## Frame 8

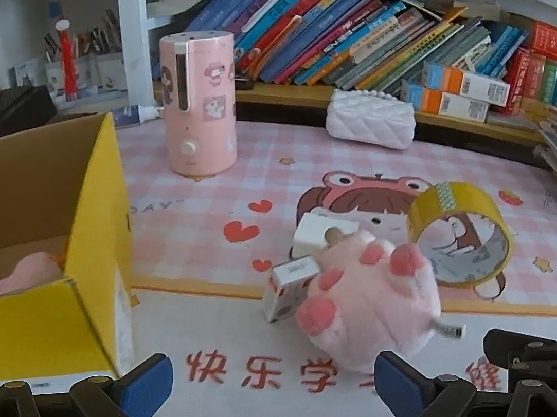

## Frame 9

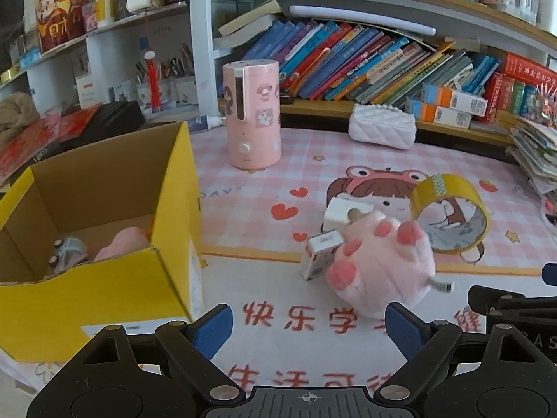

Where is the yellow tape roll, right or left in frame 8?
right
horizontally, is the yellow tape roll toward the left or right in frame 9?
right
